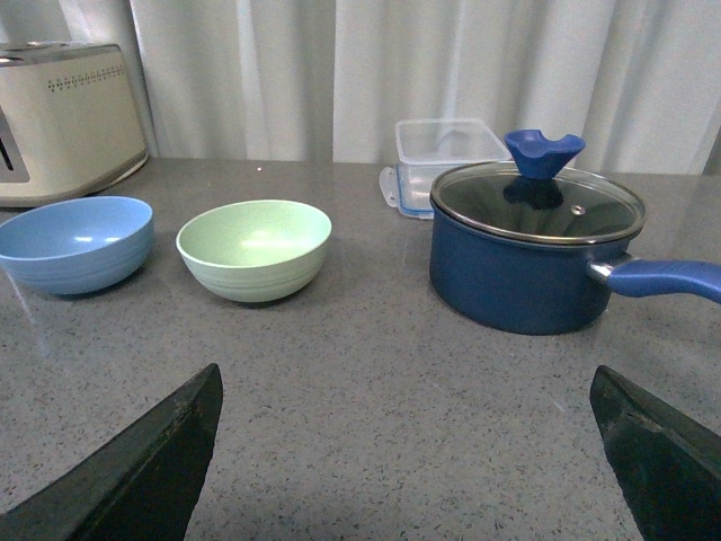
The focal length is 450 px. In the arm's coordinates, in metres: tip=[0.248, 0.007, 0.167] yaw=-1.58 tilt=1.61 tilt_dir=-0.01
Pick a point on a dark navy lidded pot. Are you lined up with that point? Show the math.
Dark navy lidded pot: pixel (535, 247)
Spot straight below the gripper: below the picture
Error right in the picture ≈ 0.108 m
Error up in the picture ≈ 0.202 m
Picture right, in the arm's axes = (cos(yaw), sin(yaw)) = (cos(-1.58), sin(-1.58)) = (-0.009, -1.000)
Picture up, in the arm's axes = (-sin(yaw), cos(yaw)) = (1.000, -0.009)
Move = error right × picture right + error up × picture up = 0.108 × (-0.009, -1.000) + 0.202 × (1.000, -0.009) = (0.201, -0.110) m
Target = tip + move = (0.248, 0.007) + (0.201, -0.110) = (0.449, -0.103) m
Length of the move = √(0.201² + (-0.110)²) = 0.229 m
Lined up (within 0.02 m)? 0.229 ≥ 0.02, so no
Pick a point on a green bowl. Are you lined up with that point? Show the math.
Green bowl: pixel (255, 247)
Spot straight below the gripper: below the picture
Error right in the picture ≈ -0.119 m
Error up in the picture ≈ 0.328 m
Picture right, in the arm's axes = (cos(yaw), sin(yaw)) = (cos(-1.58), sin(-1.58)) = (-0.009, -1.000)
Picture up, in the arm's axes = (-sin(yaw), cos(yaw)) = (1.000, -0.009)
Move = error right × picture right + error up × picture up = -0.119 × (-0.009, -1.000) + 0.328 × (1.000, -0.009) = (0.329, 0.116) m
Target = tip + move = (0.248, 0.007) + (0.329, 0.116) = (0.577, 0.123) m
Length of the move = √(0.329² + 0.116²) = 0.349 m
Lined up (within 0.02 m)? 0.349 ≥ 0.02, so no
